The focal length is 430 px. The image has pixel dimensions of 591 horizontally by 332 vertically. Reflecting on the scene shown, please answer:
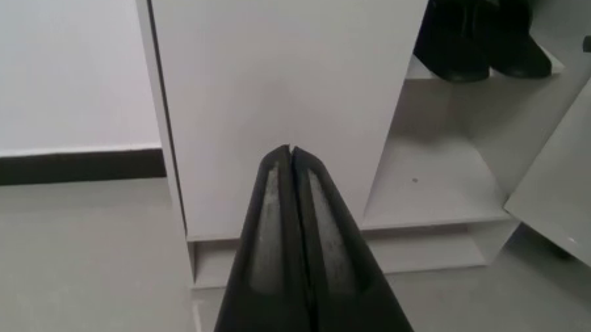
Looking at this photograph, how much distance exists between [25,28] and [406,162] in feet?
1.91

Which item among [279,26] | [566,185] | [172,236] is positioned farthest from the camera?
[172,236]

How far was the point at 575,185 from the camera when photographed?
0.53 m

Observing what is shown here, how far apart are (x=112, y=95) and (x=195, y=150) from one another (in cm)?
29.3

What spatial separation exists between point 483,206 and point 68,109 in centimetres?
64.2

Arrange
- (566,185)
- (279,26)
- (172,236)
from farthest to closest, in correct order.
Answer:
(172,236), (566,185), (279,26)

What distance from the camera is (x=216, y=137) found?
1.405 feet

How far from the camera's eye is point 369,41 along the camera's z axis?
1.286 feet

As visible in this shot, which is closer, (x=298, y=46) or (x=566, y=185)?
(x=298, y=46)

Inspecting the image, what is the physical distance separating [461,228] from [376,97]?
1.355 feet

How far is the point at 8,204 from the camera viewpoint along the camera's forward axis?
0.68 meters

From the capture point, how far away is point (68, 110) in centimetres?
64.7

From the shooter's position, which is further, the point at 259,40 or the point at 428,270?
the point at 428,270

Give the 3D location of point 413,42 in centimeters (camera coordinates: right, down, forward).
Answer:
(10.4, -11.2, 40.2)

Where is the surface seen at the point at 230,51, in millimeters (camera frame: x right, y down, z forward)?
(-58, -99, 370)

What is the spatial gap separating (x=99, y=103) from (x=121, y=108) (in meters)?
0.03

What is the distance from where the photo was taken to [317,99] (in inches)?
16.69

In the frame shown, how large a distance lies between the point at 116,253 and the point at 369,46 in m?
0.50

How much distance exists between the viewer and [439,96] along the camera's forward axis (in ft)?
2.52

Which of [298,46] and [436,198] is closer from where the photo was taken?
[298,46]

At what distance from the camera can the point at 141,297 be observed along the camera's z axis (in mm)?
611

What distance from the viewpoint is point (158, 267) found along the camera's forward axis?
0.65m

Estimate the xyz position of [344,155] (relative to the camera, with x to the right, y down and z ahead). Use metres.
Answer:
(0.052, -0.011, 0.485)
